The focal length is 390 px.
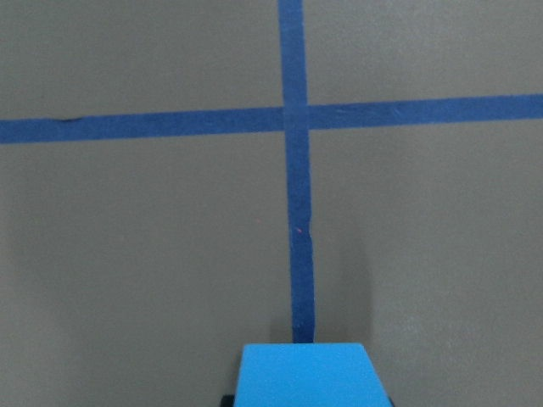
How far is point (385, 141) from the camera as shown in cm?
16.3

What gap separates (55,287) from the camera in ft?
0.557

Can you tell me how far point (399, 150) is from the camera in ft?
0.534

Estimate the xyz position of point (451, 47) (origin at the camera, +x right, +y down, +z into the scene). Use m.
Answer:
(0.073, -0.063, 0.159)

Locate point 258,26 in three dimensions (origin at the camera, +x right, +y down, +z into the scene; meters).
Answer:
(-0.005, -0.072, 0.160)

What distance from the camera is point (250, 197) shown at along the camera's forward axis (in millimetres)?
165

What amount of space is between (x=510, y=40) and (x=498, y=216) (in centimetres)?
7.2

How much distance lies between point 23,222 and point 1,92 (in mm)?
56

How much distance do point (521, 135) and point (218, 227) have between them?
13.2 centimetres

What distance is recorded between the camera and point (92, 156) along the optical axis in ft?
0.543

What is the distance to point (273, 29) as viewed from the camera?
160 mm

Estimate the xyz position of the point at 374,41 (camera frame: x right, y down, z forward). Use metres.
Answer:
(0.042, -0.066, 0.160)

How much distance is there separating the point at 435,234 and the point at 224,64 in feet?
0.372

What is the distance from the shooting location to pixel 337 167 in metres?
0.164

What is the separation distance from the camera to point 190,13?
16.0 cm

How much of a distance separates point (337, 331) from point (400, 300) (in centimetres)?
3.0

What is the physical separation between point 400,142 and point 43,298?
16.7 cm

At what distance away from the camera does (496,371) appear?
169 mm
